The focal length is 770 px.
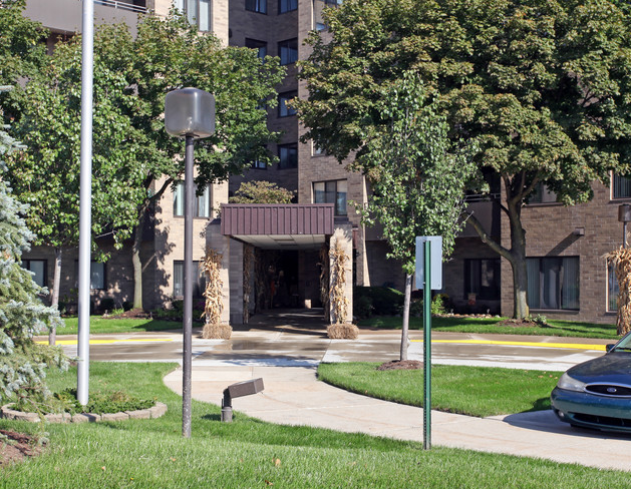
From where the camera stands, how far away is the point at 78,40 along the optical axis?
2594cm

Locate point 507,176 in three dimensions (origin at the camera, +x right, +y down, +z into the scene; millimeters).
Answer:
(6554, -2316, 26304)

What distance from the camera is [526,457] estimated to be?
7875mm

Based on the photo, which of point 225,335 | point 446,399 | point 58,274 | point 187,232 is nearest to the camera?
point 187,232

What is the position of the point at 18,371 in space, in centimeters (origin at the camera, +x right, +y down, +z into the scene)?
(-245, 105, 637)

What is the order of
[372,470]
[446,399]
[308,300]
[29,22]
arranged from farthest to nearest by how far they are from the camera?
[308,300] > [29,22] > [446,399] > [372,470]

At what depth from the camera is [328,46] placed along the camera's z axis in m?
26.8

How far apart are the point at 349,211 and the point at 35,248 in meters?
14.5

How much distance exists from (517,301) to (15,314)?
22.7 metres

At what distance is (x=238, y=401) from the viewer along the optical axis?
12.2 metres

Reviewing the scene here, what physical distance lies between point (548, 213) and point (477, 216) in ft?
10.2

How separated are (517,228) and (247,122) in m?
10.9

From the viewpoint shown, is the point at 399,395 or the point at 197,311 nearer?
the point at 399,395

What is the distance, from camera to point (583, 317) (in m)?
29.4

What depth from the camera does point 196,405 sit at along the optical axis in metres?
11.2

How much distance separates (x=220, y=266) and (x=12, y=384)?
58.6 feet

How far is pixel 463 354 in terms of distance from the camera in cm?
1898

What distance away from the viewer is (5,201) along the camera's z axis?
6.42 m

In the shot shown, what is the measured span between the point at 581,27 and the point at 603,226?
27.8 ft

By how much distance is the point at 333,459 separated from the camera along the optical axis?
23.1ft

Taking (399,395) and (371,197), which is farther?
(371,197)

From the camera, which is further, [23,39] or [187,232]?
[23,39]

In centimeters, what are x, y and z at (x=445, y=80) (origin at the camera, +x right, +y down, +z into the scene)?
(420, -528, 2478)
